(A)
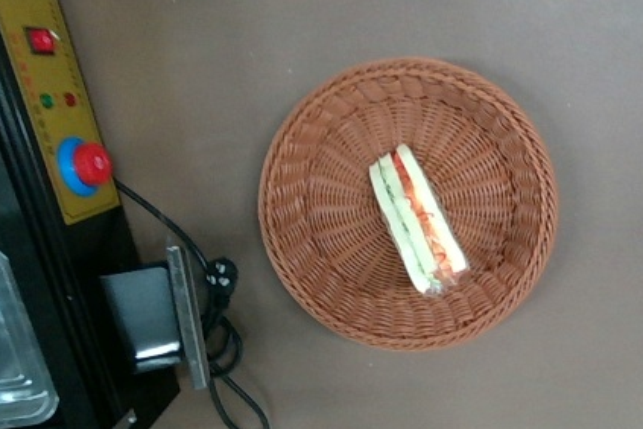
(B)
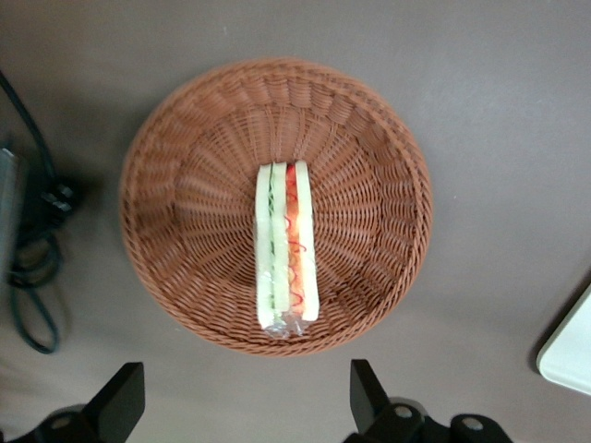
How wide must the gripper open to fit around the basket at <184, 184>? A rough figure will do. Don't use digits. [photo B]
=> Twenty-nine centimetres.
